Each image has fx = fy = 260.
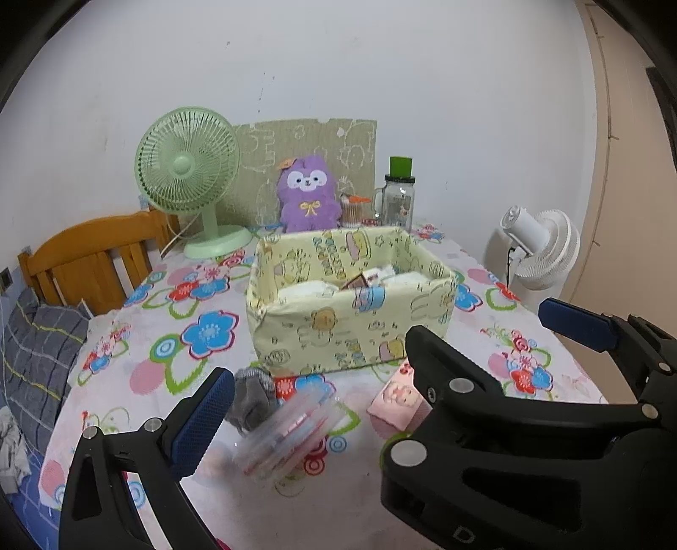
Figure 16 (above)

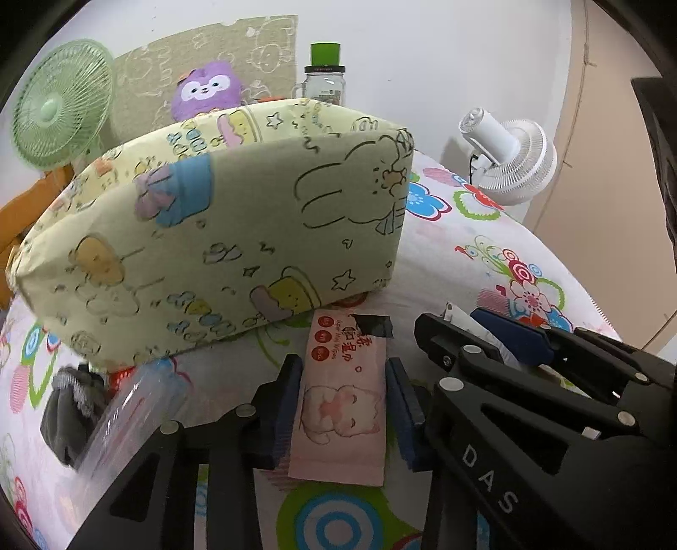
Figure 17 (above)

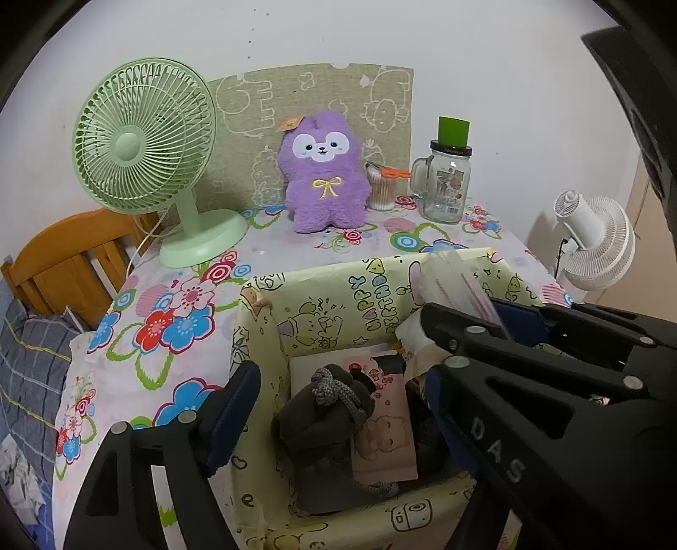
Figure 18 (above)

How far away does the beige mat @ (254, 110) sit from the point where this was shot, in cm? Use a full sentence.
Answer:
In this image, the depth of the beige mat @ (254, 110) is roughly 36.6cm.
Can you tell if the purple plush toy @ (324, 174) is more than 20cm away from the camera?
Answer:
Yes
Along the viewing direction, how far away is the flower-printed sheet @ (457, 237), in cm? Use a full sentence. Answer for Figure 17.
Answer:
The estimated depth of the flower-printed sheet @ (457, 237) from the camera is 20.7cm.
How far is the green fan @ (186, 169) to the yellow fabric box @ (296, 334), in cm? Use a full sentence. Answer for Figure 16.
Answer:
As the crow flies, the green fan @ (186, 169) to the yellow fabric box @ (296, 334) is 37.6cm.
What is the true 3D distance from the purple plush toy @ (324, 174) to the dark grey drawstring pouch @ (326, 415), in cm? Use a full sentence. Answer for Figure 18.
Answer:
Going straight from the purple plush toy @ (324, 174) to the dark grey drawstring pouch @ (326, 415) covers 34.3cm.
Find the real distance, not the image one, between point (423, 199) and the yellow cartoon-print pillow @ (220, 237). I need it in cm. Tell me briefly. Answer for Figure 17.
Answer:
Straight-line distance, point (423, 199) to the yellow cartoon-print pillow @ (220, 237): 22.4cm.
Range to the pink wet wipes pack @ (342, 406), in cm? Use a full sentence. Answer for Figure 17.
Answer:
The distance from the camera to the pink wet wipes pack @ (342, 406) is 10.8cm.
